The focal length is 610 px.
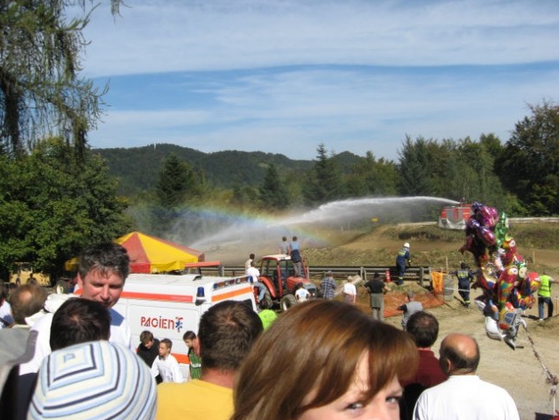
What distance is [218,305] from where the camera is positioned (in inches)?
137

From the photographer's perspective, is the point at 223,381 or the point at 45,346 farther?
the point at 45,346

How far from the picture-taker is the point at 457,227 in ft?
129

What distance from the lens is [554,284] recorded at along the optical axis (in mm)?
25967

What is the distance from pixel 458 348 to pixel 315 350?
246 centimetres

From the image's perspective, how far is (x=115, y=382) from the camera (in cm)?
185

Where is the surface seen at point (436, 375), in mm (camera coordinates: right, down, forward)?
(1186, 1253, 4576)

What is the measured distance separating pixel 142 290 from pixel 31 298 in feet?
20.0

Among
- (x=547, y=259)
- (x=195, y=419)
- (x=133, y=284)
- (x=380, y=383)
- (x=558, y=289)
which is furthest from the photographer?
(x=547, y=259)

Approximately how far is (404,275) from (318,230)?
30173 mm

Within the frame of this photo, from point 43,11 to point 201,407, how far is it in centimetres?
891

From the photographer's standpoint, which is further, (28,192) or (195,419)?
(28,192)

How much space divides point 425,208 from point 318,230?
49.6 feet

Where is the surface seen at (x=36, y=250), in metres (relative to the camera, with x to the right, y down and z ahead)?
(-9.89, 1.64, 24.75)

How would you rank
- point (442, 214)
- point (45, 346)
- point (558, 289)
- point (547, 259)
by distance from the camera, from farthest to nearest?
1. point (442, 214)
2. point (547, 259)
3. point (558, 289)
4. point (45, 346)

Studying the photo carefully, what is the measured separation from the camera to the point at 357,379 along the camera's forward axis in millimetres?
1753

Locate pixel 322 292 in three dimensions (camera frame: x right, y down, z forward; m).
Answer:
(1.50, 2.87, 21.17)

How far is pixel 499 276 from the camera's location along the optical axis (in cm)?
1201

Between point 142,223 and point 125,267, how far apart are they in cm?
6111

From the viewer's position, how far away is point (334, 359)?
174cm

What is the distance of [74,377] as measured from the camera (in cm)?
181

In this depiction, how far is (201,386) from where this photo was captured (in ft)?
10.1

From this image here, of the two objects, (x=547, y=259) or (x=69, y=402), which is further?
(x=547, y=259)
